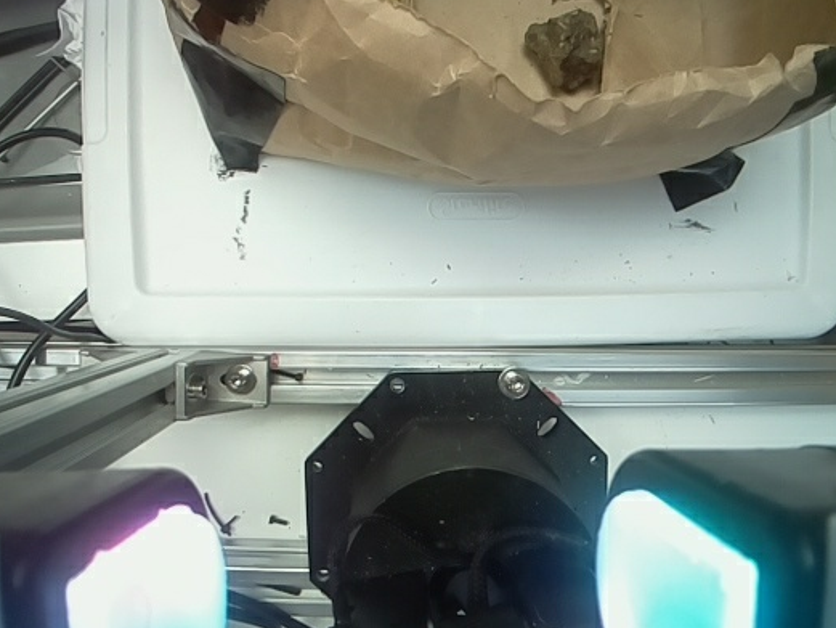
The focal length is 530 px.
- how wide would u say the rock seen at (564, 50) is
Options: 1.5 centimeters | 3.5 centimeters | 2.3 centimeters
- 3.5 centimeters
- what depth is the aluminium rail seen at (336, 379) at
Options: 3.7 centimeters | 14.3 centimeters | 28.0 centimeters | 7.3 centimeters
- 28.0 centimeters
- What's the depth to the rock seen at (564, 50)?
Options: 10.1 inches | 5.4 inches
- 10.1 inches
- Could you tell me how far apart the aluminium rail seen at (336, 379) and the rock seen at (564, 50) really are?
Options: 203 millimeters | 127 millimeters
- 203 millimeters
